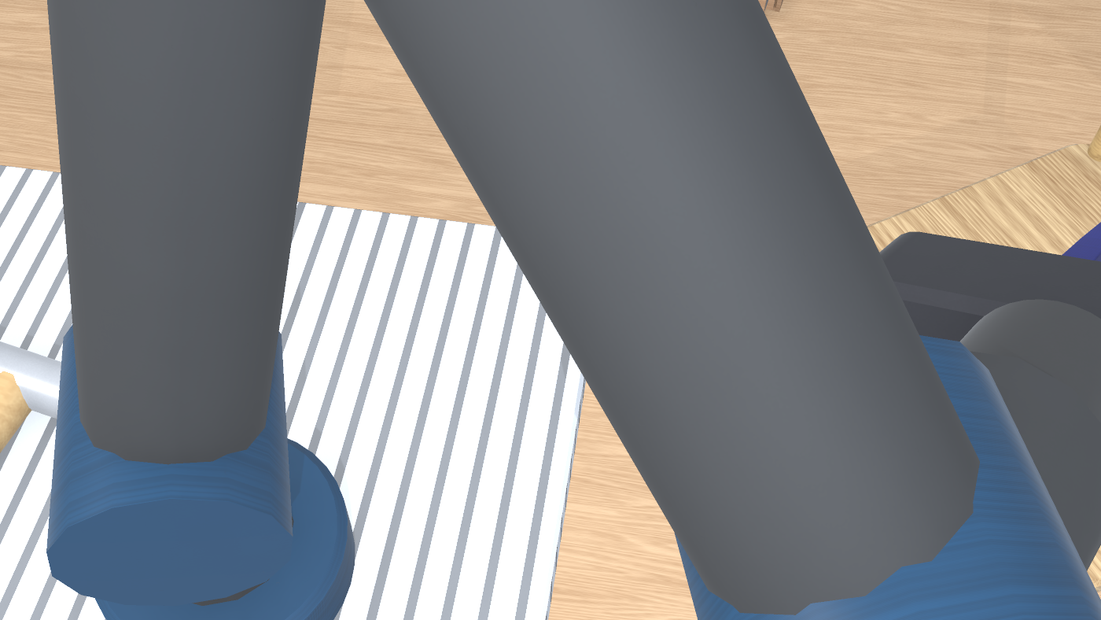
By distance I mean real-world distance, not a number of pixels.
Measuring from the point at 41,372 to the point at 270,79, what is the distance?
0.350 metres

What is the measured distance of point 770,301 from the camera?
0.684 ft

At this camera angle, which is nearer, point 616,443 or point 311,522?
point 311,522

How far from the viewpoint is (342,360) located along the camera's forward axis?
1.984ft

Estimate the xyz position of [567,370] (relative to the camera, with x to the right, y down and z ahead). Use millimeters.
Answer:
(9, 31, 603)

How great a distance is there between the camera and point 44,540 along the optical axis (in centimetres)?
54.3

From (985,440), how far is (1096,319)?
10.6 centimetres

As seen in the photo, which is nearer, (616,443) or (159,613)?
(159,613)

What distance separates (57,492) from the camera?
1.341ft

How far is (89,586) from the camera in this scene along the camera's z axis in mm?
426

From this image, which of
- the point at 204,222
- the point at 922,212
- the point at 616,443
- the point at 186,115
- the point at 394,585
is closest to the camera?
the point at 186,115

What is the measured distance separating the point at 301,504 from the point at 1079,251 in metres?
0.334

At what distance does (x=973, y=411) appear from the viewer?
0.253 meters

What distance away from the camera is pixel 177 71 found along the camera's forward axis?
265 mm

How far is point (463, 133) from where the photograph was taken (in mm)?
211

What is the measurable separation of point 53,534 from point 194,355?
10.2 cm

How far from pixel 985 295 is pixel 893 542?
160 millimetres

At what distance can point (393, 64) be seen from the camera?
2.099 meters

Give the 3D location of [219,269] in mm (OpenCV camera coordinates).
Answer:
(-92, -11, 323)

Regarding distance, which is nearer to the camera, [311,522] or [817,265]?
[817,265]

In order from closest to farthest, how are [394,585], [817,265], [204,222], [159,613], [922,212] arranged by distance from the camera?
[817,265], [204,222], [159,613], [394,585], [922,212]

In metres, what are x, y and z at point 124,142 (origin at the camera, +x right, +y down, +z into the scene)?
(-0.104, -0.041, 0.283)

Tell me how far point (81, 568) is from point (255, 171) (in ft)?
0.635
